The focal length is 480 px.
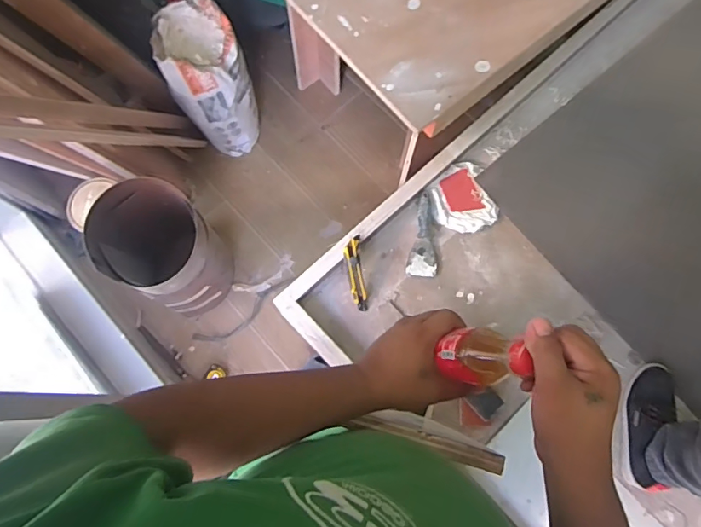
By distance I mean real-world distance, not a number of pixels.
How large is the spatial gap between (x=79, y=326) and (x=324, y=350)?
0.770 metres

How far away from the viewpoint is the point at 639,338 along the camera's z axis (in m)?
1.265

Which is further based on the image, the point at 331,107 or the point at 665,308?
the point at 331,107

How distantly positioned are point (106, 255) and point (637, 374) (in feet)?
4.105

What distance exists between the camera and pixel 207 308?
1.460 m

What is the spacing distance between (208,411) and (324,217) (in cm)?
117.0

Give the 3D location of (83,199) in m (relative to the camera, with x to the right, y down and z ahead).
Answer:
(-0.751, -0.180, 1.381)

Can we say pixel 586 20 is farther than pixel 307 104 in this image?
No

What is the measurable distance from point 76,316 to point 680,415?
1536 millimetres

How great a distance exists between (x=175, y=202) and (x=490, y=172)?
84.0 cm

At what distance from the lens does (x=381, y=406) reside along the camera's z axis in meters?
0.474

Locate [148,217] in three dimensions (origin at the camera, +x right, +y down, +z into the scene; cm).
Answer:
(-52.7, -11.8, 127.8)

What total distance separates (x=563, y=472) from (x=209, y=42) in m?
1.312

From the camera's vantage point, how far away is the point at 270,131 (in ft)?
5.410

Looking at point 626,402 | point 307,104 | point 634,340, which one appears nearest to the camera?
point 626,402

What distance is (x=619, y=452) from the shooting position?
1.031 meters

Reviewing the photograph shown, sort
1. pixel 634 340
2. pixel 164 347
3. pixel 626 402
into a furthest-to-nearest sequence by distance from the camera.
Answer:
pixel 164 347, pixel 634 340, pixel 626 402

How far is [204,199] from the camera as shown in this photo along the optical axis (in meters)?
1.574

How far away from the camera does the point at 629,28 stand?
135.7cm

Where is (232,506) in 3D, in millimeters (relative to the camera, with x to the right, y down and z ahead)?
(-58, 119, 236)

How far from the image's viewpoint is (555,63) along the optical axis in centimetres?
131.1

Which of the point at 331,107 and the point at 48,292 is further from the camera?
the point at 331,107

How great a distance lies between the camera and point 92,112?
3.631 ft
